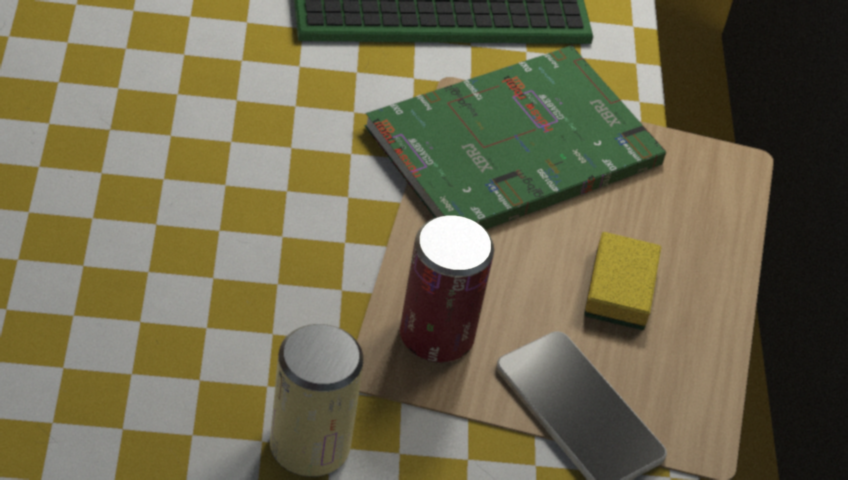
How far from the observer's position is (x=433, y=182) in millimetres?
1693

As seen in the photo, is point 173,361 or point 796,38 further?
point 796,38

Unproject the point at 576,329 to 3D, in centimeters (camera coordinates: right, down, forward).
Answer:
(13.4, 7.9, 161.7)

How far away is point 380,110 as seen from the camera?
1.748m

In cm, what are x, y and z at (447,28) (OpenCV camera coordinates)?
(2.4, -21.3, 184.8)

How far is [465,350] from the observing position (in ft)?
5.153

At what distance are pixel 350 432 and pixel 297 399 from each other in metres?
0.076

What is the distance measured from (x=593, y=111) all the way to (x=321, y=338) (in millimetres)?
479

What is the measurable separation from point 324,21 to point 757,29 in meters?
1.197

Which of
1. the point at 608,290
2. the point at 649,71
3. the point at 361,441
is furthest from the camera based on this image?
the point at 649,71

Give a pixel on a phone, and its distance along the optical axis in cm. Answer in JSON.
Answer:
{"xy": [580, 409], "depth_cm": 154.8}

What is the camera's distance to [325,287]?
161.9 cm

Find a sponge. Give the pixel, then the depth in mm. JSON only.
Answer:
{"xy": [623, 281], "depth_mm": 1627}

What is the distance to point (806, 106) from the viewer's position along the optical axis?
253.3cm

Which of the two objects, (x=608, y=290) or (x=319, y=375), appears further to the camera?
(x=608, y=290)

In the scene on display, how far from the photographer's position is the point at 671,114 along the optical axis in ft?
9.687

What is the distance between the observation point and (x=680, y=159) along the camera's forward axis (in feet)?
5.831

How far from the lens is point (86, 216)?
1641 mm

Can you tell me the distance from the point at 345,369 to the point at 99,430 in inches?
8.91
